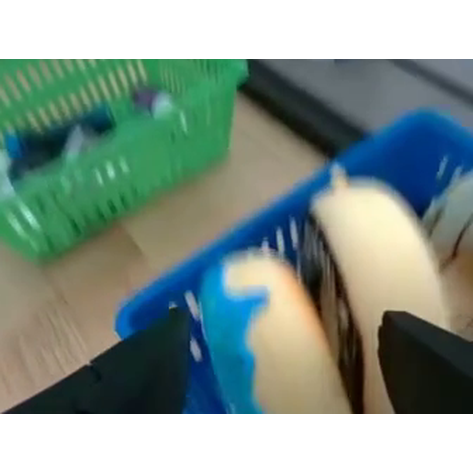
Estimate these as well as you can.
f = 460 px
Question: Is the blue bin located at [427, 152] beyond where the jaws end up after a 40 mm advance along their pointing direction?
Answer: Yes.

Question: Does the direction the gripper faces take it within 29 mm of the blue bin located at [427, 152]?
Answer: No.

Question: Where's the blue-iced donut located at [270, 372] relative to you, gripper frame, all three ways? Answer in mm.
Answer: 3 to the left, 10 down, 5 back

